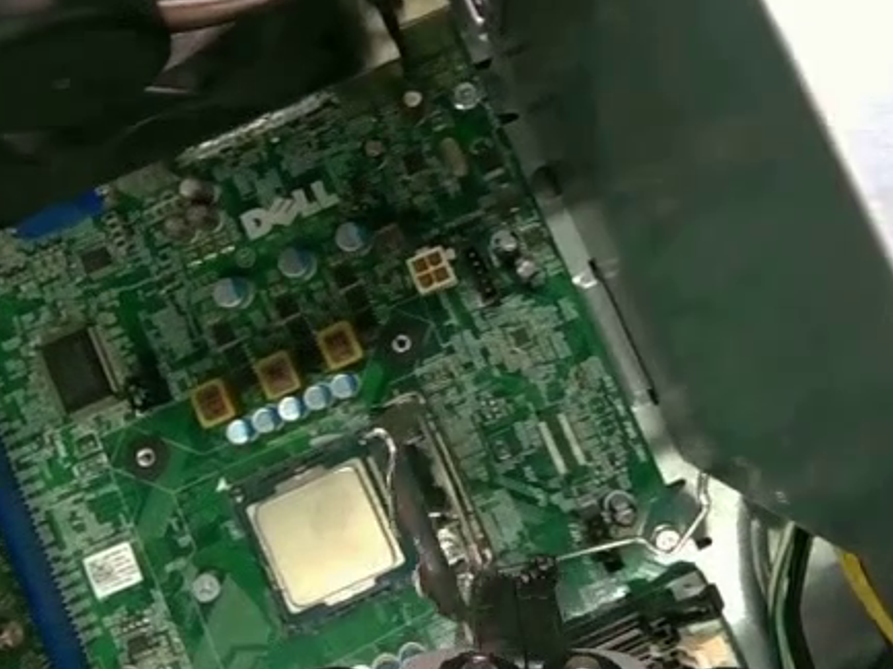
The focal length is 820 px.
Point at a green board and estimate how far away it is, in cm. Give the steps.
Pixel: (184, 293)
Endpoints: (37, 522), (568, 272)
Apparent size = √((568 − 37)² + (522 − 272)²) = 587 px
Real size ≈ 15.8 cm
Distance = focal length × real size ÷ apparent size = 820 × 15.8 ÷ 587 = 22.1 cm
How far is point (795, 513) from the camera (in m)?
0.15
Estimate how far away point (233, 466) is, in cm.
21.9
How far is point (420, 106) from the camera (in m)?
0.23
